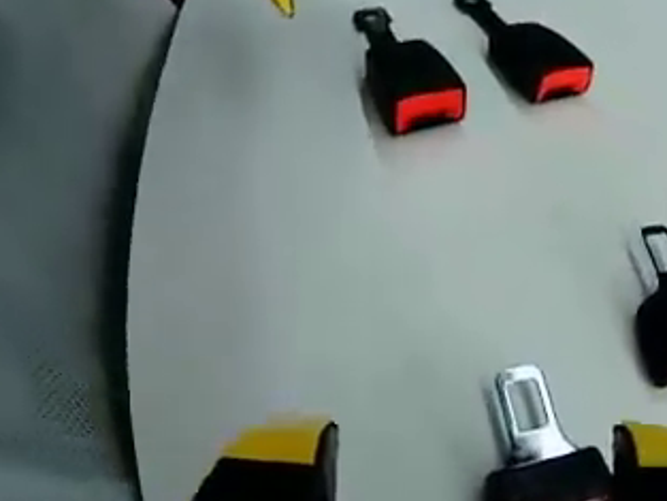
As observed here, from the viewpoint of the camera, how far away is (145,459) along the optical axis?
0.617 feet

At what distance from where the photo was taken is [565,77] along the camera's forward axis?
0.251 meters

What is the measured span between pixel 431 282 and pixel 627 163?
6.12 inches

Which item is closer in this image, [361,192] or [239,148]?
[361,192]

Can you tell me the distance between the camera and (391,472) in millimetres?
174

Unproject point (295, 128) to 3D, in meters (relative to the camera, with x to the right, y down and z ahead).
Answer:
(-0.026, -0.076, 0.280)

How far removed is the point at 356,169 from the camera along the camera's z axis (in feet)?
0.845

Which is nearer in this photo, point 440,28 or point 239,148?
point 239,148

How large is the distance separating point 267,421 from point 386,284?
0.285 feet

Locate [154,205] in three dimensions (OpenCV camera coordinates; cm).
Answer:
(-11.2, -2.6, 26.4)

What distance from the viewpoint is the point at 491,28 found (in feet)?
0.992

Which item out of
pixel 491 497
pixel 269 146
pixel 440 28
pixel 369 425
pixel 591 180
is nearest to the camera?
pixel 491 497

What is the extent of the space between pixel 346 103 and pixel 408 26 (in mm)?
107

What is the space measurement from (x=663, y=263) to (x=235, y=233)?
9.29 inches

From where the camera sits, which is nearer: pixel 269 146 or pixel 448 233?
pixel 448 233

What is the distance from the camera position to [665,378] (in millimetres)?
161

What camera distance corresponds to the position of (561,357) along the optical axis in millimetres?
186

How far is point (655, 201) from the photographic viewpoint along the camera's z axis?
22.1 cm

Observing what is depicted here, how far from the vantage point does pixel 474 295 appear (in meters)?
0.209

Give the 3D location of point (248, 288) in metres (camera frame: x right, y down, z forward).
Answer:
(-0.044, 0.019, 0.227)

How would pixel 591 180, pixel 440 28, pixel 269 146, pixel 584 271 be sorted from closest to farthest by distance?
pixel 584 271 < pixel 591 180 < pixel 269 146 < pixel 440 28

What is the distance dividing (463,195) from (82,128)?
0.862 feet

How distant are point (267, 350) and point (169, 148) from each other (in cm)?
16.0
